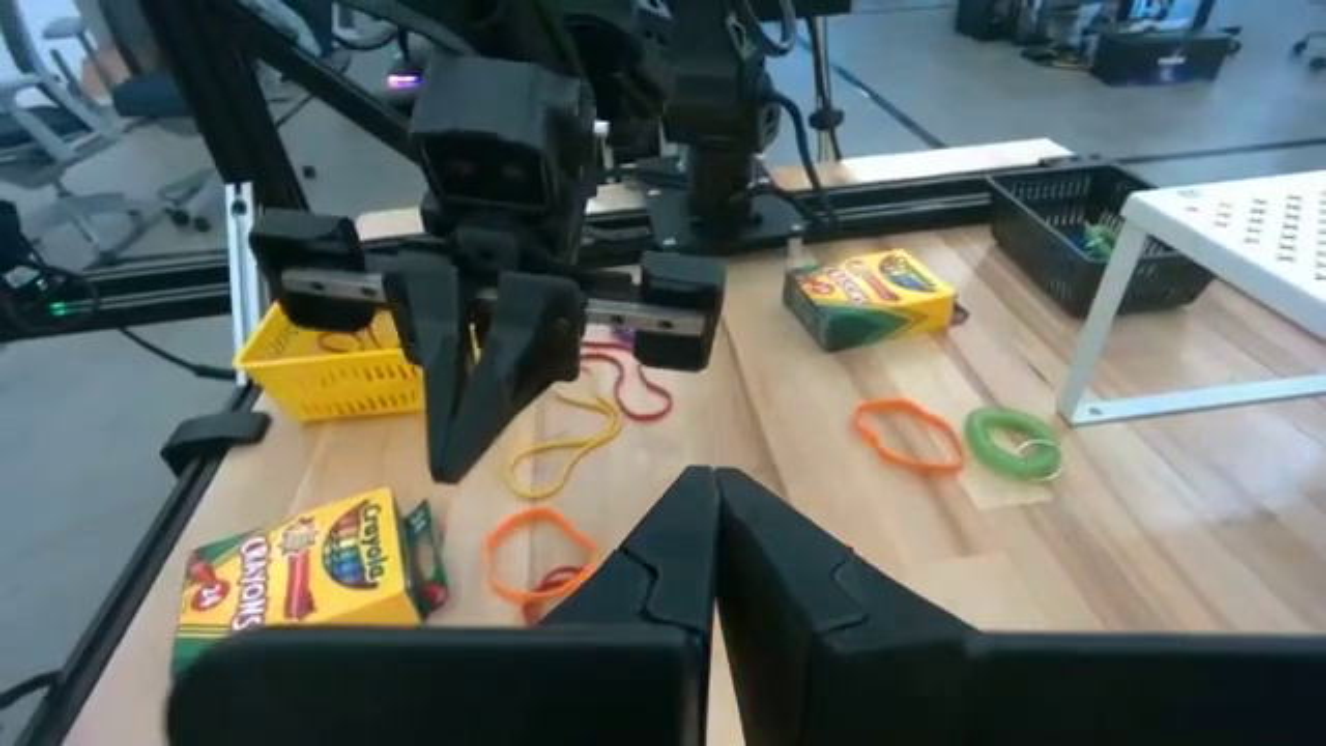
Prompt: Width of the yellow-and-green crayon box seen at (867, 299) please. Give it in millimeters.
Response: 104

